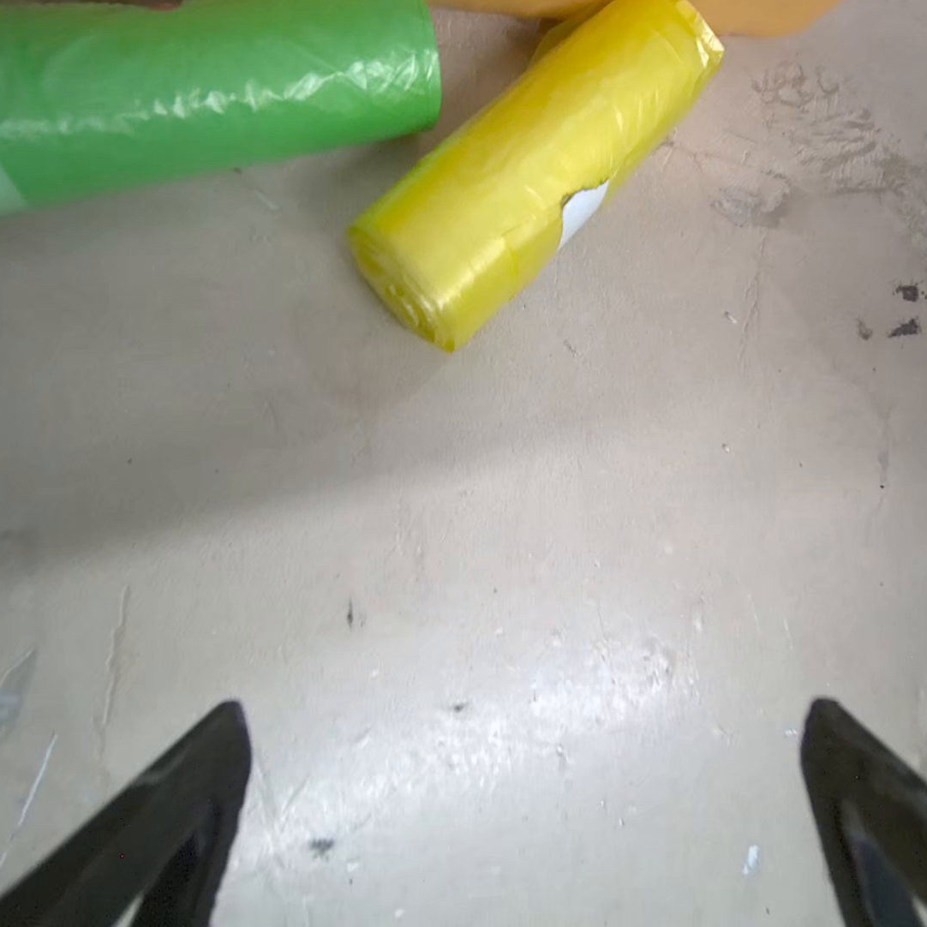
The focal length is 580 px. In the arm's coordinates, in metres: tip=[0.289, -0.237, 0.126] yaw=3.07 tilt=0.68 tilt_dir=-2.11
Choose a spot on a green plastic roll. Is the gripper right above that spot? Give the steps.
Green plastic roll: at (126, 86)
Where the gripper would land: (422, 599)
Offset right in the image ≈ -0.081 m
Offset up in the image ≈ 0.127 m
Image right, in the arm's axes = (cos(yaw), sin(yaw)) = (cos(3.07), sin(3.07)) = (-0.997, 0.072)
Image up, in the arm's axes = (-sin(yaw), cos(yaw)) = (-0.072, -0.997)
Move = offset right · image right + offset up · image up = -0.081 · (-0.997, 0.072) + 0.127 · (-0.072, -0.997) = (0.072, -0.132) m
Goal = tip + move = (0.289, -0.237) + (0.072, -0.132) = (0.361, -0.369) m
Distance to move = √(0.072² + (-0.132)²) = 0.150 m
Lined up (within 0.02 m)? 0.150 ≥ 0.02, so no
